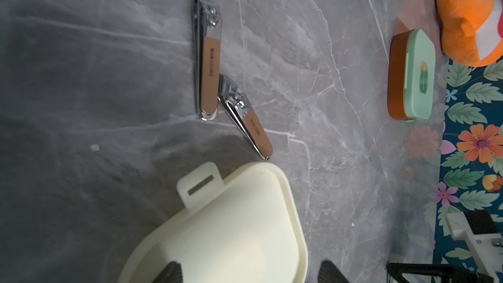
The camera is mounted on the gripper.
Moving forward 8 cm along where it's aimed, does the hand stay short of the larger clipper located at 206,60? Reply YES or NO.
NO
My fingers vs the larger clipper located at 206,60: how far apart, left to right? Answer in a sentence.
The off-center distance of the larger clipper located at 206,60 from the gripper centerline is 2.5 cm left.
I want to touch the smaller clipper located at 245,117. How should I move, in my own frame? Answer in a sentence.
Relative to the jaws and in their own frame, the smaller clipper located at 245,117 is 0.5 cm left, 4.4 cm up and 6.5 cm forward.
